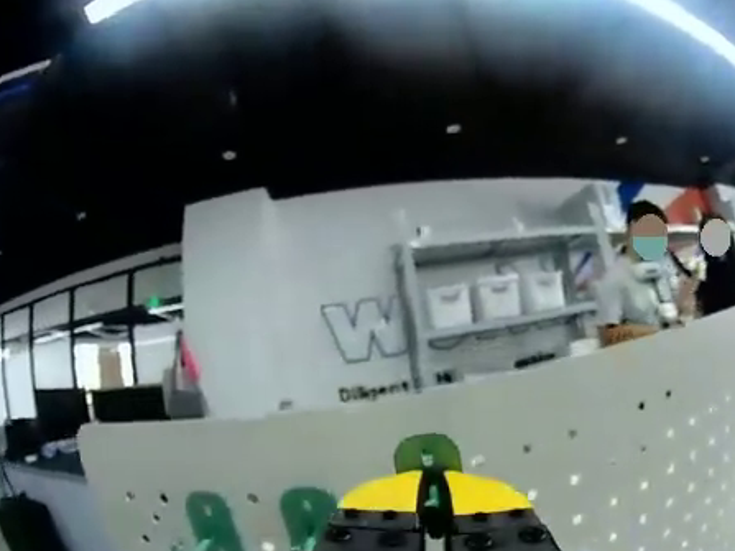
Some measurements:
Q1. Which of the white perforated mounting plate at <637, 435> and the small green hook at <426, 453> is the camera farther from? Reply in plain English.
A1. The white perforated mounting plate is deeper.

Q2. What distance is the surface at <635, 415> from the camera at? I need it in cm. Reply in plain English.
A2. The camera is 13.6 centimetres from the surface at <635, 415>.

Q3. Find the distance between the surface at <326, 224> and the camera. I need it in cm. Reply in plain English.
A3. Somewhere near 279.0 centimetres.

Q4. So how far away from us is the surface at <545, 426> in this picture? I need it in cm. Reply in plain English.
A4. Maybe 13.6 centimetres.

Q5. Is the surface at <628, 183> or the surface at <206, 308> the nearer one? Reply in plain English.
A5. Going with the surface at <206, 308>.

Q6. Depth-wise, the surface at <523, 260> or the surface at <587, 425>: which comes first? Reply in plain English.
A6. It's the surface at <587, 425>.

